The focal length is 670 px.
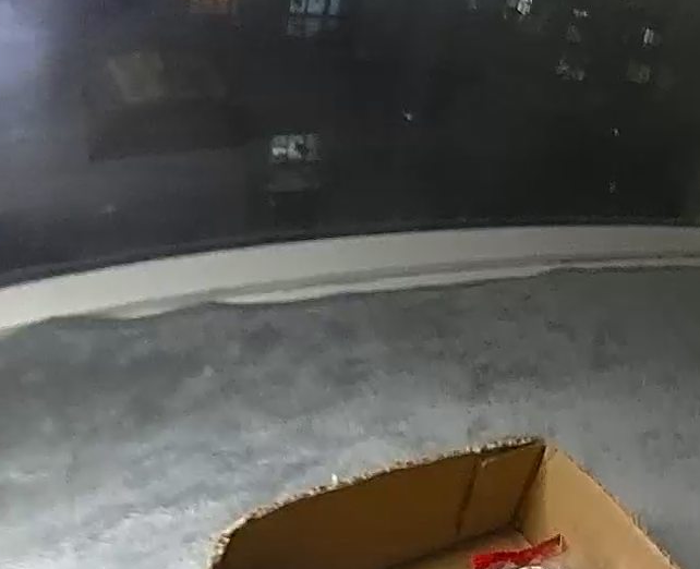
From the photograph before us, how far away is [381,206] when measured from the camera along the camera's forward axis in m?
0.545

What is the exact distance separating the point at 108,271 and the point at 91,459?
0.166m

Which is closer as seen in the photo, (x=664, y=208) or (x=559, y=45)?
(x=559, y=45)

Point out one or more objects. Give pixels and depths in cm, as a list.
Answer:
- box (345, 513): 25.9 cm

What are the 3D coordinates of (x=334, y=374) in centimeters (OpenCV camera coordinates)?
(-1.0, 5.6, 41.9)

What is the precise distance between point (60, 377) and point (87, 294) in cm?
7.6

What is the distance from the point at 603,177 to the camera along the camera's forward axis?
2.048 feet

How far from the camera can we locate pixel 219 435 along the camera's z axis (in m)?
0.361

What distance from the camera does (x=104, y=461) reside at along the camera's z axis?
0.334 m

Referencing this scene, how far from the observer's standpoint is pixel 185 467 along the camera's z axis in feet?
1.106

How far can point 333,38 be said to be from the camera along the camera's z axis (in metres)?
0.452

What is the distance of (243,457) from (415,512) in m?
0.111

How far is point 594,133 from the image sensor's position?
0.590m

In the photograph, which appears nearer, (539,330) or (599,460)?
(599,460)

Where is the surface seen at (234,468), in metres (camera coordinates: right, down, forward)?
(-0.062, 0.094, 0.341)

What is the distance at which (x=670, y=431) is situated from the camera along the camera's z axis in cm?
40.8

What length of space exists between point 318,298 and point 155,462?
19.6cm

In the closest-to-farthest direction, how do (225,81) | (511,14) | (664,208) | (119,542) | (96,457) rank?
(119,542) → (96,457) → (225,81) → (511,14) → (664,208)
